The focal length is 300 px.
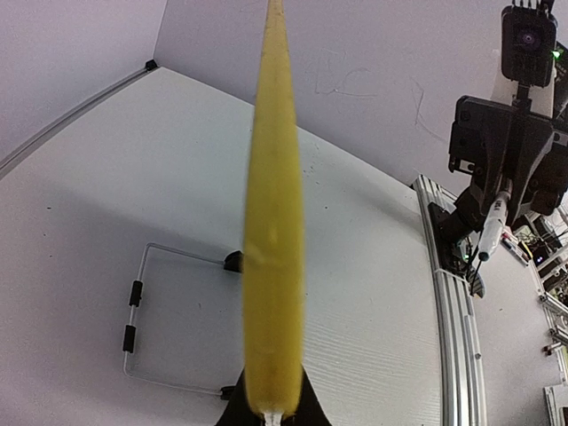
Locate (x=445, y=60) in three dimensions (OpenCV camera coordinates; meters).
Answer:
(0.364, -0.315, 0.527)

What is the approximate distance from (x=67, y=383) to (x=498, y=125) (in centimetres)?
40.4

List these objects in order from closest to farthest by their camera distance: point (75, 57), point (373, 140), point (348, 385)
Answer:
point (348, 385)
point (75, 57)
point (373, 140)

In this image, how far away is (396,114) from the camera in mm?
633

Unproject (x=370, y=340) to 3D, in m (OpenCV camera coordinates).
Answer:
(0.127, 0.179, 0.369)

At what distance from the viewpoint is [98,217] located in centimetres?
33.2

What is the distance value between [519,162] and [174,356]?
328 mm

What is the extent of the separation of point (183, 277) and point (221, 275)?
1.84 inches

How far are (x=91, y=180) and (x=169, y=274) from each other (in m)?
0.178

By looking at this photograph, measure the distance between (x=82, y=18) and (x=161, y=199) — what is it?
0.338 m

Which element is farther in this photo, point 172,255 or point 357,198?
point 357,198

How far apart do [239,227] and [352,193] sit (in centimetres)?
26.8

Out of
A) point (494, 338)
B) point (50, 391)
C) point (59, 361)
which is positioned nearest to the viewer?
point (50, 391)

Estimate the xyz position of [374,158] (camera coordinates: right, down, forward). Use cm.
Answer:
(24.4, -12.2, 71.6)

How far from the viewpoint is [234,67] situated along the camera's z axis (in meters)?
0.646

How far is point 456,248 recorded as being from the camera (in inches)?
22.42

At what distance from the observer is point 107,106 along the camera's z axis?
0.475 meters

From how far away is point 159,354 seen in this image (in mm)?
263

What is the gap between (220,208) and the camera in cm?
42.4

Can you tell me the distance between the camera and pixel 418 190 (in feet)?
2.328

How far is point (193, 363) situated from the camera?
27.1cm

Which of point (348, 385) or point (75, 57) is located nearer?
point (348, 385)

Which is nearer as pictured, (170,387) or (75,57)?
(170,387)
